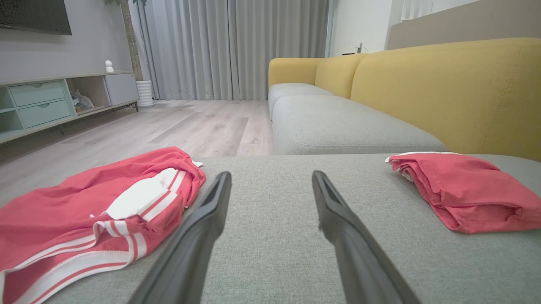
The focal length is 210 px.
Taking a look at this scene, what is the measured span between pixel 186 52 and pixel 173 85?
575mm

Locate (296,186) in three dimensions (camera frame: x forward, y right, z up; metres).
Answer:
(0.335, 0.042, -0.041)

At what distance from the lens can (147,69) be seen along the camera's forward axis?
3336 mm

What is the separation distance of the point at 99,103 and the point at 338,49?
2.925 m

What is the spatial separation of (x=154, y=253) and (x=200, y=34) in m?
3.760

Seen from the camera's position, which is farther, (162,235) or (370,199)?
(370,199)

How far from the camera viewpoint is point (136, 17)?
3.007m

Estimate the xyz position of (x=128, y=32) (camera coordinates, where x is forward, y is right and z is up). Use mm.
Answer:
(2558, -1822, 1659)

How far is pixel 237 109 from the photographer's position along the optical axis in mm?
2828

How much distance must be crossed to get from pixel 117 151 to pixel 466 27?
220.6 cm

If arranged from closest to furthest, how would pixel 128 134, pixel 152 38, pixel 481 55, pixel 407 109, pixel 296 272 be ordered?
pixel 296 272, pixel 481 55, pixel 407 109, pixel 128 134, pixel 152 38

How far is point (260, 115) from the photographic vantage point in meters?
2.501

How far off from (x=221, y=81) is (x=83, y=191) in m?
3.482

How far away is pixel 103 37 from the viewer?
238.9 cm

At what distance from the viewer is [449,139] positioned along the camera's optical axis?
2.397 ft

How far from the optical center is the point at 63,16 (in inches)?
70.01

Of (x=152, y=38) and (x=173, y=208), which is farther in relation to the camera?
(x=152, y=38)

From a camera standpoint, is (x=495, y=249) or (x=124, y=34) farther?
(x=124, y=34)

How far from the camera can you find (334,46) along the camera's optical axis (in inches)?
114.48

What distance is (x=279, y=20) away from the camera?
3.158 m

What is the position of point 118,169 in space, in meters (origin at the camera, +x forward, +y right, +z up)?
(0.369, -0.277, -0.014)

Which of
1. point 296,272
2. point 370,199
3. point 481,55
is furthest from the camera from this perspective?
point 481,55

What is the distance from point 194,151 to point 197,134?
414 mm
